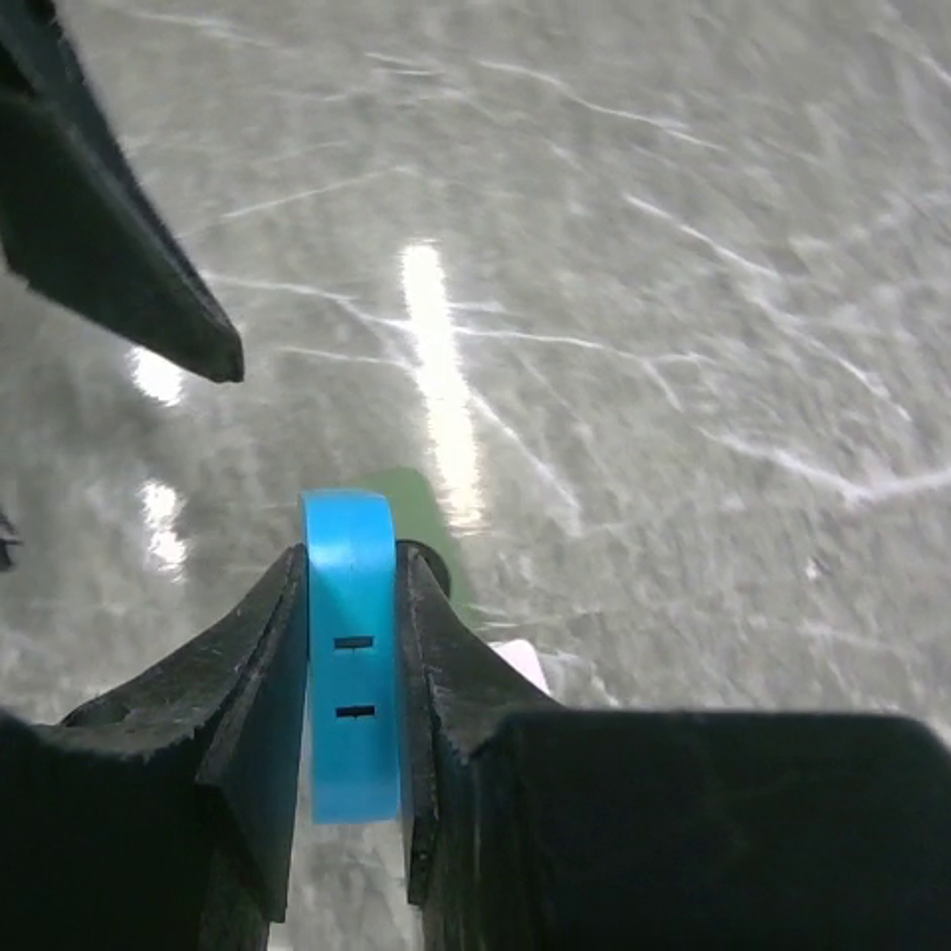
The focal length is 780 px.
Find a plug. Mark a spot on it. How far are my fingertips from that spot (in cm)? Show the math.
Where the fingertips would meet: pixel (351, 568), depth: about 14.9 cm
Plug: pixel (351, 654), depth: about 13.9 cm
Forward = object depth - fingertip depth = 13.9 - 14.9 = -1.0 cm
Right of the fingertips: about 0.0 cm
Down from the fingertips: about 1.4 cm
Straight-line distance = sqrt(forward^2 + right^2 + down^2) = sqrt((-1.0)^2 + 0.0^2 + 1.4^2) = 1.7 cm
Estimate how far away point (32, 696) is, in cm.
34.3
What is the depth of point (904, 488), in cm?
35.7
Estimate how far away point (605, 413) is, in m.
0.363
